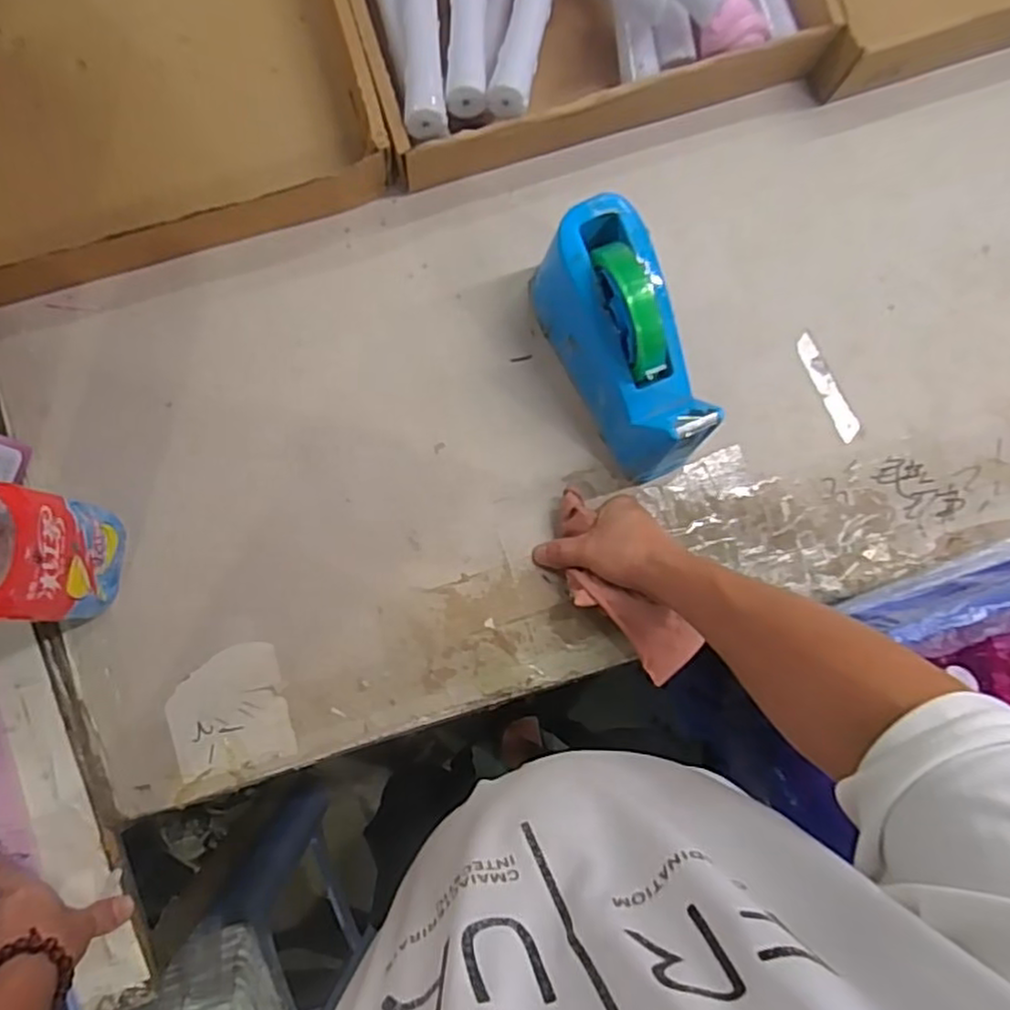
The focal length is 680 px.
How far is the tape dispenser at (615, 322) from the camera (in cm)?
52.5
